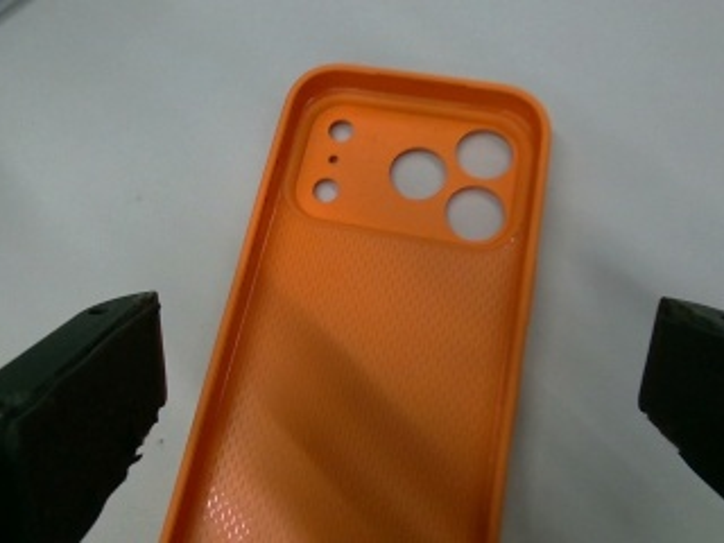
What is the depth value of the orange phone case located at (383,340), in millimetres? Reply in plain English.
I'd say 132 millimeters.
Quick one: the point at (164,84) or the point at (711,234), which is farther out from the camera? Reply in plain English.
I think the point at (164,84).
Does the point at (26,277) fall at a range of less than 100 millimeters from the camera?
No
From the camera, how far is the point at (707,354), in millimetres? Reply in plain English.
Its depth is about 74 millimeters.
How far are the point at (259,188) and the orange phone case located at (383,340) from each other, in millimetres? Reply in plain English.
Straight line: 56 millimeters.
Can you tell how far the point at (105,521) is from the camera, in millimetres? Reply in plain English.
124 millimeters.
Identify the one closer to the camera: the point at (150,415) or the point at (259,188). Reply in plain English.
The point at (150,415), by the look of it.
